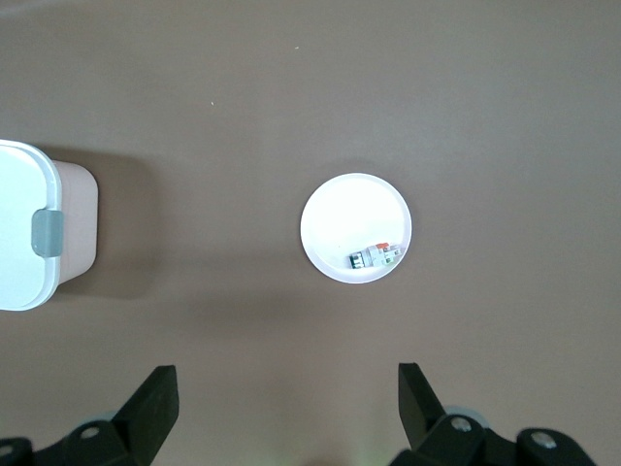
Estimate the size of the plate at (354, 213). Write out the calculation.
True size ≈ 18.5 cm
Edge pixels: (301, 228), (411, 228)
Size in the image = 411 - 301 = 110 px
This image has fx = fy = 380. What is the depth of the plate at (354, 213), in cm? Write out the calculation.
Distance = focal length * true size / size in the image = 380 * 18.5 / 110 = 63.9 cm
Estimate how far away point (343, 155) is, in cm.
63.2
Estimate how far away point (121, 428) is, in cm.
11.3
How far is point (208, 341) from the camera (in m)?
0.68
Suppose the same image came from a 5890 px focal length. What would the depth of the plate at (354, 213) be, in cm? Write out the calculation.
Distance = focal length * true size / size in the image = 5890 * 18.5 / 110 = 990.6 cm
